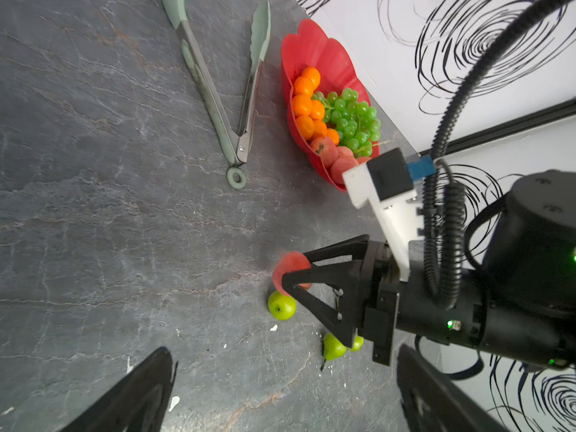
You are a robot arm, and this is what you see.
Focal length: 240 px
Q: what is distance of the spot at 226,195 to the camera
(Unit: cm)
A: 26.7 centimetres.
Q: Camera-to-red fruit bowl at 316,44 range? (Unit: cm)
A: 38.6 centimetres.
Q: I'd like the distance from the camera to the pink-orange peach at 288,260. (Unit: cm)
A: 24.8 centimetres.
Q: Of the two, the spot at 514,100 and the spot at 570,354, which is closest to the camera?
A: The spot at 570,354.
